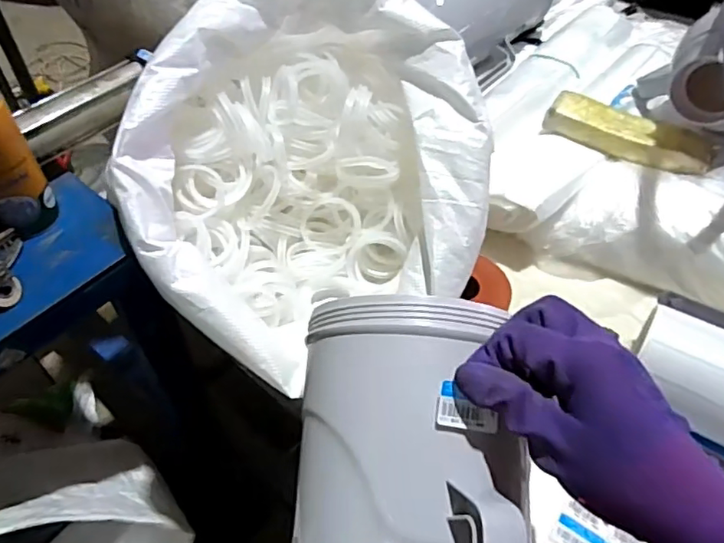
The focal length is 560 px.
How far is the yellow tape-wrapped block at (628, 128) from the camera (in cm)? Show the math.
Opposite edges: (547, 110), (711, 164)
Physical size ≈ 19.8 cm
Size in pixels = √((711 - 547)² + (164 - 110)²) = 173 px
Depth = focal length × physical size / size in pixels = 560 × 19.8 / 173 = 64.1 cm
